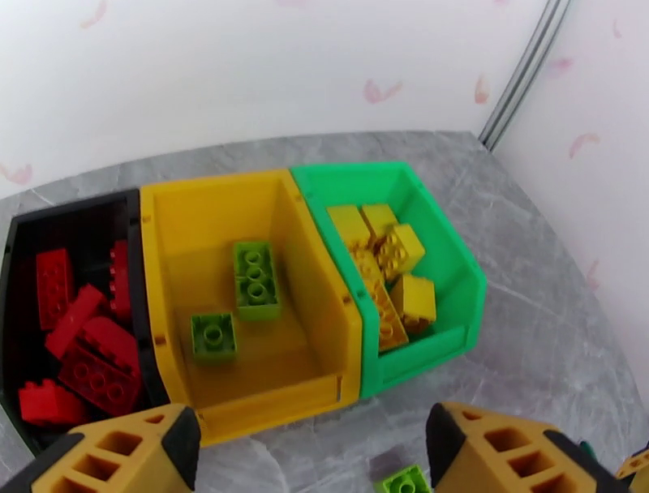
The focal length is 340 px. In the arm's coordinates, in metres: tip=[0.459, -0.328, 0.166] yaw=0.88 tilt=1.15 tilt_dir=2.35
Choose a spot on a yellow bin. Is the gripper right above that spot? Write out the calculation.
Yellow bin: pixel (294, 370)
Spot straight below the gripper: (268, 453)
Gap right in the image ≈ 0.017 m
Gap up in the image ≈ 0.066 m
Image right, in the arm's axes = (cos(yaw), sin(yaw)) = (cos(0.88), sin(0.88)) = (0.637, 0.771)
Image up, in the arm's axes = (-sin(yaw), cos(yaw)) = (-0.771, 0.637)
Move = gap right · image right + gap up · image up = 0.017 · (0.637, 0.771) + 0.066 · (-0.771, 0.637) = (-0.040, 0.055) m
New position = tip + move = (0.459, -0.328) + (-0.040, 0.055) = (0.419, -0.273) m
Length of the move = √((-0.040)² + 0.055²) = 0.068 m
Lined up (within 0.02 m)? 0.068 ≥ 0.02, so no
